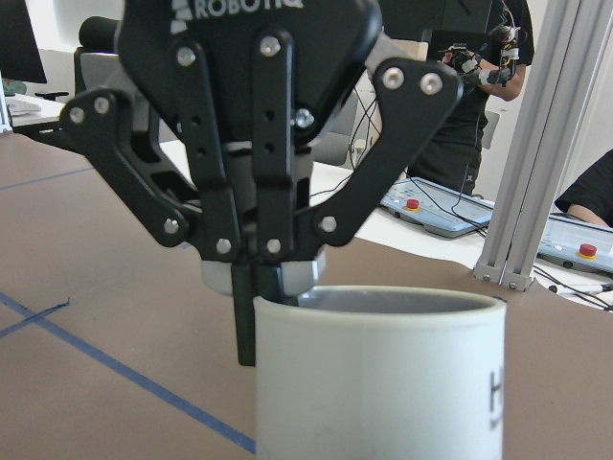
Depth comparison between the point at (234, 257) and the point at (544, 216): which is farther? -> The point at (544, 216)
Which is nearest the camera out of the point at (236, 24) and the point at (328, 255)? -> The point at (236, 24)
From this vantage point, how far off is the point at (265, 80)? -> 12.7 centimetres
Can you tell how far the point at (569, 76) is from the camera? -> 46.9 centimetres
